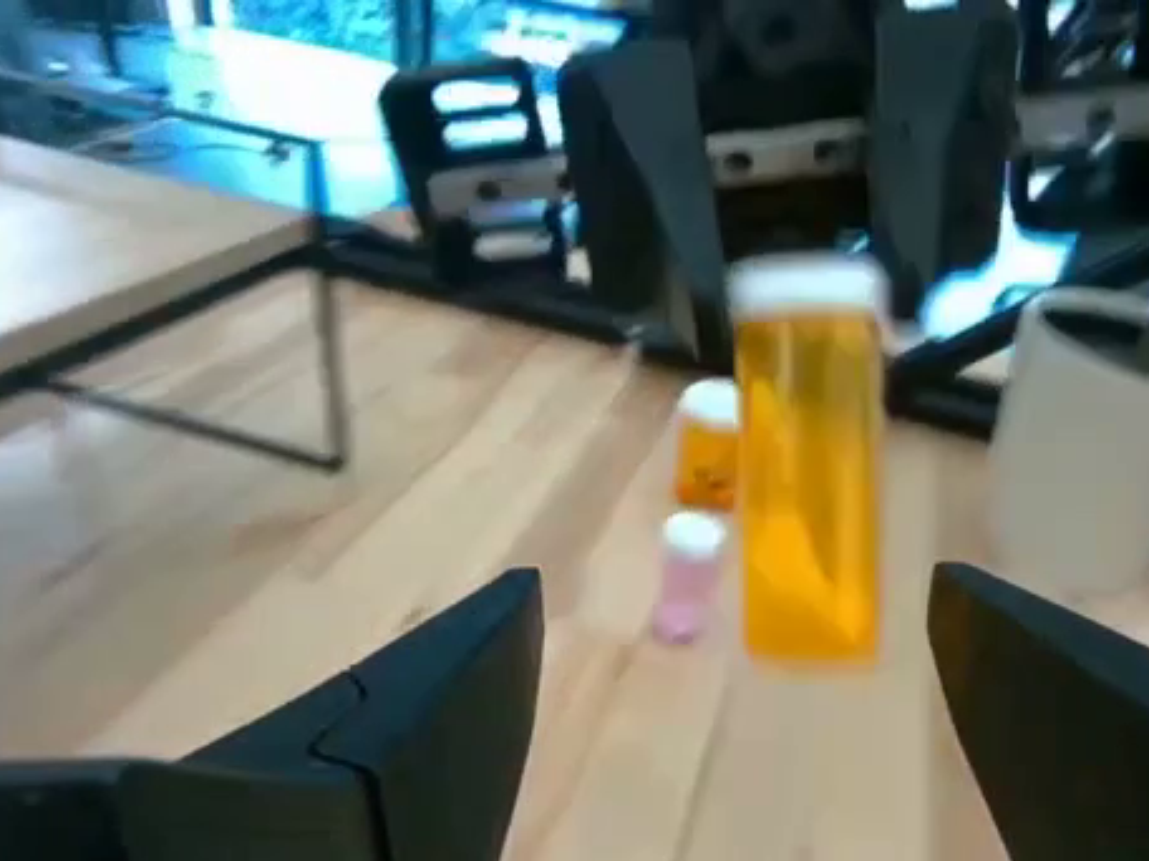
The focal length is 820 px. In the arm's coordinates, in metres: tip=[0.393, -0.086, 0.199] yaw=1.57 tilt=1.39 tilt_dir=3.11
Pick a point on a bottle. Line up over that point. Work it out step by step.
Bottle: pixel (807, 479)
Going straight down, the gripper lands: below the image
Error right in the image: about 0.011 m
Error up in the image: about 0.022 m
Image right, in the arm's axes = (cos(yaw), sin(yaw)) = (cos(1.57), sin(1.57)) = (0.001, 1.000)
Image up, in the arm's axes = (-sin(yaw), cos(yaw)) = (-1.000, 0.001)
Move = error right * image right + error up * image up = 0.011 * (0.001, 1.000) + 0.022 * (-1.000, 0.001) = (-0.022, 0.011) m
Goal = tip + move = (0.393, -0.086) + (-0.022, 0.011) = (0.371, -0.075) m
Length of the move = sqrt((-0.022)^2 + 0.011^2) = 0.025 m
Lined up already (within 0.02 m)? 0.025 >= 0.02, so no
